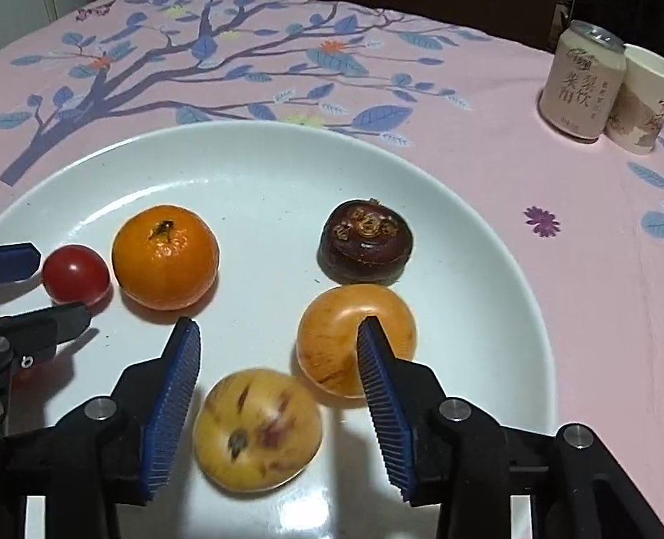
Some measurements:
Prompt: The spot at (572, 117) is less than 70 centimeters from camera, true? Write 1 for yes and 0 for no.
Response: 1

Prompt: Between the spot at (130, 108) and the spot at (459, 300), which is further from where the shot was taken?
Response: I think the spot at (130, 108).

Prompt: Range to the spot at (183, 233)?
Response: The camera is 16 centimeters from the spot at (183, 233).

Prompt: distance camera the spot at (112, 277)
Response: It's roughly 19 centimeters from the lens.

